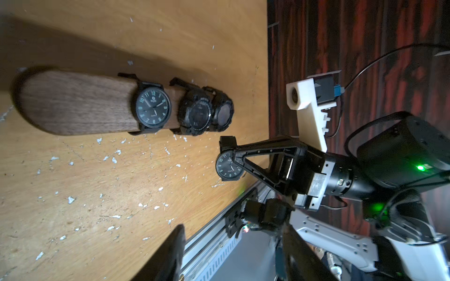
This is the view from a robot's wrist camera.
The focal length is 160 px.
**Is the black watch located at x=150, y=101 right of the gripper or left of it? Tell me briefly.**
Left for the black watch located at x=150, y=101.

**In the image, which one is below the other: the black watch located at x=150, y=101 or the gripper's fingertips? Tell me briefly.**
In the image, the gripper's fingertips are below the black watch located at x=150, y=101.

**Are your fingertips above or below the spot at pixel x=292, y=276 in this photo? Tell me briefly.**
The fingertips appear above the spot at pixel x=292, y=276 in the photo.

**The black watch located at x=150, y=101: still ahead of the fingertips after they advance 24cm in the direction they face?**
no

